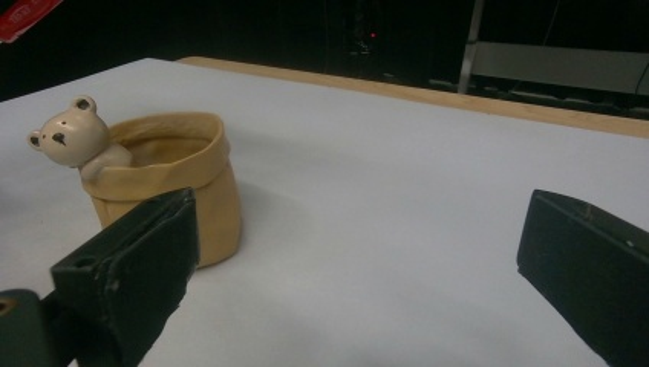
Q1. How far back is the surface at (564,29) relative to the surface at (247,352), as seen by the camera in cm?
A1. 126.7 centimeters

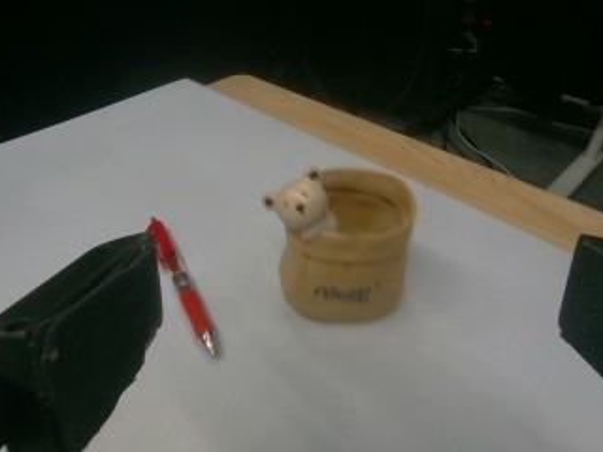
Q2. How far back is the surface at (475,63) relative to the surface at (187,409), as seen by the camera in cm?
A2. 145.0 centimeters

